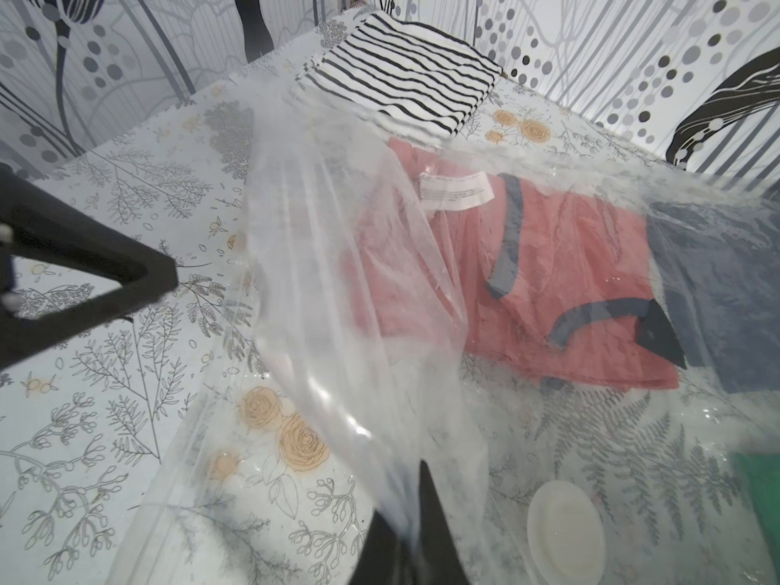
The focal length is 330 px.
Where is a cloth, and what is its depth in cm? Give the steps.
Location: (397, 68)
Opposite edges: (339, 43), (481, 102)
Apparent size = √((481 − 339)² + (102 − 43)²) = 154 px
True size ≈ 20.1 cm
Distance = focal length × true size / apparent size = 330 × 20.1 / 154 = 43.1 cm
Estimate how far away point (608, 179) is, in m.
0.379
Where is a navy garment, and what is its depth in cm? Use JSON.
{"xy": [773, 309], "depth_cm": 31.8}
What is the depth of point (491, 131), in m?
0.400
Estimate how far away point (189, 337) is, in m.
0.254
